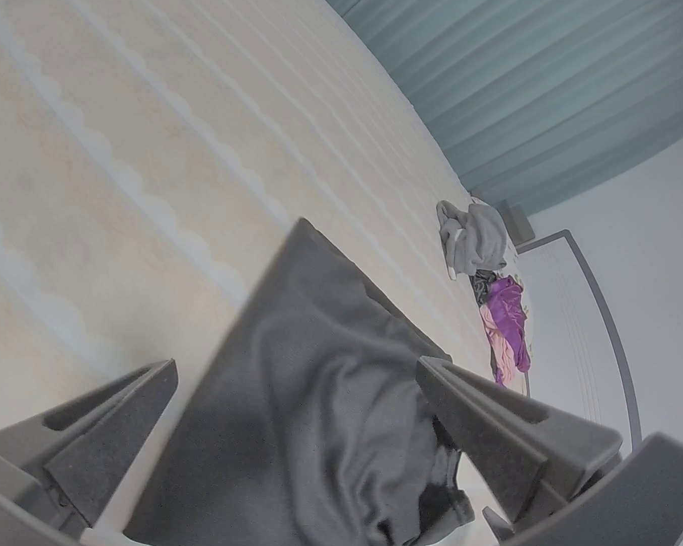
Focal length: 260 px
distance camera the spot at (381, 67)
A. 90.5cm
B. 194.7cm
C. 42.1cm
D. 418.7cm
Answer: A
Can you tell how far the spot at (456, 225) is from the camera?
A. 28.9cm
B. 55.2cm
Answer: B
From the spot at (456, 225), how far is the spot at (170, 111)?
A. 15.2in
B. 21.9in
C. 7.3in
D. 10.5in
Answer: B
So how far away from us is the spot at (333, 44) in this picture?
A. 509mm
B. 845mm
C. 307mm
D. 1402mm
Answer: A
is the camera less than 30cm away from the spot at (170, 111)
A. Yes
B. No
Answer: A
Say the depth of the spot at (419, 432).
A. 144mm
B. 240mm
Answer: B
